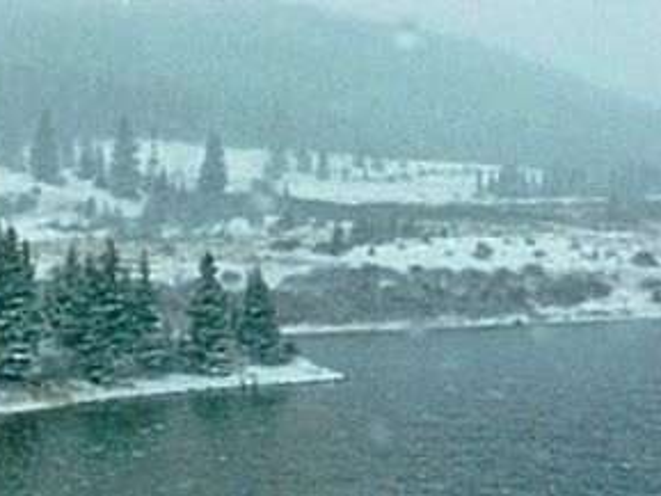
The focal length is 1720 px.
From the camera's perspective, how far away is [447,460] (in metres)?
65.8

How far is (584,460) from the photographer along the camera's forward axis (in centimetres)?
6577

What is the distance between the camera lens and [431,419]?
78.5m

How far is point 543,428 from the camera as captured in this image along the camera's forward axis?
75.1 metres

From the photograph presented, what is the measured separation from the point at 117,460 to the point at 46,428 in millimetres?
11991

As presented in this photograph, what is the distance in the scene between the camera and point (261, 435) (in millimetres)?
74511

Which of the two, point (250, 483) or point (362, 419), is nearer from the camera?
point (250, 483)

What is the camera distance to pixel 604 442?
71.0 meters

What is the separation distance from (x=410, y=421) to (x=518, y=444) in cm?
874

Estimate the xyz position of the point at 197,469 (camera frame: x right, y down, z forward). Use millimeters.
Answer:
(-4962, 8297, 64393)

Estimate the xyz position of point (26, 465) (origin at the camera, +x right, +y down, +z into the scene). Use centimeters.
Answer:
(-1171, 836, 6609)

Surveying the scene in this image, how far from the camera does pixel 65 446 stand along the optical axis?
2827 inches

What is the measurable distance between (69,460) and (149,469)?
176 inches

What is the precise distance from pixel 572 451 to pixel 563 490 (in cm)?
950

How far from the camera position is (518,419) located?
78.3 meters

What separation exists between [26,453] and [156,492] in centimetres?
1246

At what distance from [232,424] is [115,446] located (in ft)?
29.6

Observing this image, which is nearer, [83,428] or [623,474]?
[623,474]

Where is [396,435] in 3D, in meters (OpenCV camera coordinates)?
(2.81, 7.96, 73.29)

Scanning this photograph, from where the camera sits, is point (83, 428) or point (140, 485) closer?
point (140, 485)

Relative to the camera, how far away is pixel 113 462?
66492mm
